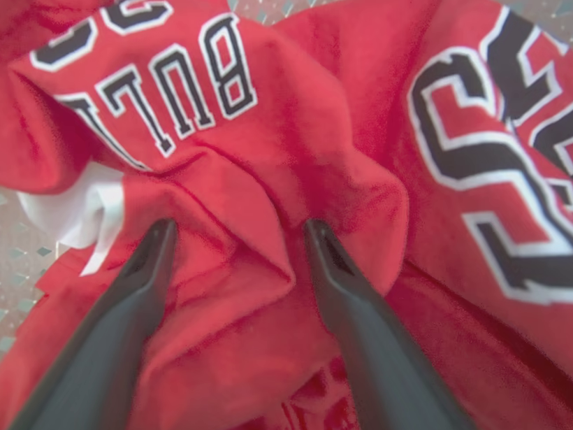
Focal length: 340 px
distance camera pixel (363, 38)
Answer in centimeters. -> 11.5
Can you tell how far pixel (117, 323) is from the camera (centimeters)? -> 6.7
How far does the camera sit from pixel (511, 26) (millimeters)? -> 99
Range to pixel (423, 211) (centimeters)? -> 9.3
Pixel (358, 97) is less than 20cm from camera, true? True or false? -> true
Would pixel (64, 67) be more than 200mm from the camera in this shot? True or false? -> false
